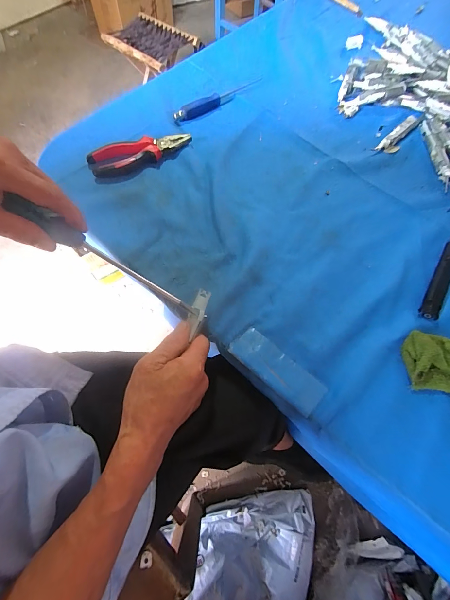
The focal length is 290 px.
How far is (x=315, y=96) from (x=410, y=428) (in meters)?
0.567

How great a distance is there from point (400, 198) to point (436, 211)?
5.4cm

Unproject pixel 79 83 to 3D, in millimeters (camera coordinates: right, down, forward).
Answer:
(-793, -1177, 1572)

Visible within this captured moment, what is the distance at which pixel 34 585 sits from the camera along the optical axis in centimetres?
22.2

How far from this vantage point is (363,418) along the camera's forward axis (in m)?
0.310

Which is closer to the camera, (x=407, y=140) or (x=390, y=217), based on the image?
(x=390, y=217)

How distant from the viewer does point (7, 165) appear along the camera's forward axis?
0.777 feet

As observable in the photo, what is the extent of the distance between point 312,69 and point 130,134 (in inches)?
15.32

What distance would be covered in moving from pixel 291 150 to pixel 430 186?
22.6cm

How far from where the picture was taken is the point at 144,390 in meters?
0.290

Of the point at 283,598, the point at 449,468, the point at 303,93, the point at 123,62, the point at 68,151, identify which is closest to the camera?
the point at 449,468

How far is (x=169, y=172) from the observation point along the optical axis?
44.9cm

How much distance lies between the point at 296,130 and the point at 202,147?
0.163m

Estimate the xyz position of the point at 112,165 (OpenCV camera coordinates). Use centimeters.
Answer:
(-17.0, -20.4, 43.6)

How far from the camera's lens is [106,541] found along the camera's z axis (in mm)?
239

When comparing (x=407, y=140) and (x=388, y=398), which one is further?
(x=407, y=140)

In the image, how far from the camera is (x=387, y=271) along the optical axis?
0.385 meters

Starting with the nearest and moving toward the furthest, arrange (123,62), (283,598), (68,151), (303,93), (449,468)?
(449,468) < (68,151) < (303,93) < (283,598) < (123,62)

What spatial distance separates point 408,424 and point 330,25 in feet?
2.680

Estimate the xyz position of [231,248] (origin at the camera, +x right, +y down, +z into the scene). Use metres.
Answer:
(0.009, -0.070, 0.392)

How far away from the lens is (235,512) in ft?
2.545

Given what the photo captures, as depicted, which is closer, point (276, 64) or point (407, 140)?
point (407, 140)

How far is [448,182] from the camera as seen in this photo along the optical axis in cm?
45.2
